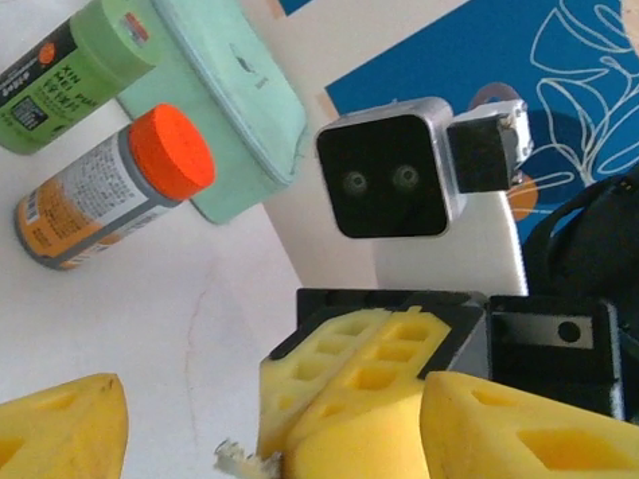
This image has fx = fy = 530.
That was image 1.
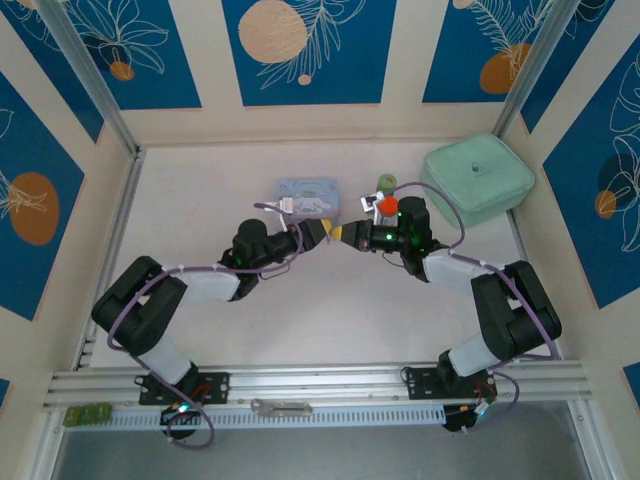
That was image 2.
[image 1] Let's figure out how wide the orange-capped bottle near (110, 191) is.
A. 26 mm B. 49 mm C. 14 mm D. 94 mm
B

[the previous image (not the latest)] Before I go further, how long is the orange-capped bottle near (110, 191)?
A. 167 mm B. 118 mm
B

